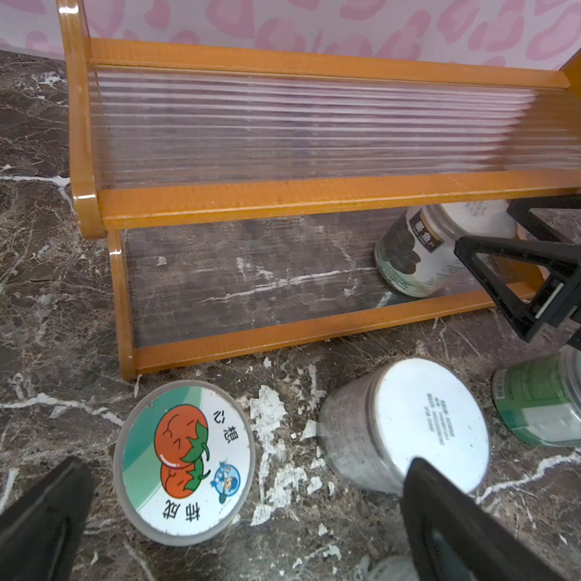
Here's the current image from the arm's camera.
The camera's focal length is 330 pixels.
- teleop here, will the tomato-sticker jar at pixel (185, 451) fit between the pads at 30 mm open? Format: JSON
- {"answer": false}
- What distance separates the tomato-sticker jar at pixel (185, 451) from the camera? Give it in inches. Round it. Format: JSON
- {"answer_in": 8}
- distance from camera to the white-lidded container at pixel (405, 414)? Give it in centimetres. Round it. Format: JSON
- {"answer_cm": 22}
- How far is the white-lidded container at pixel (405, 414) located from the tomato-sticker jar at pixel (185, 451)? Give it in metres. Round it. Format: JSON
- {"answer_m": 0.14}
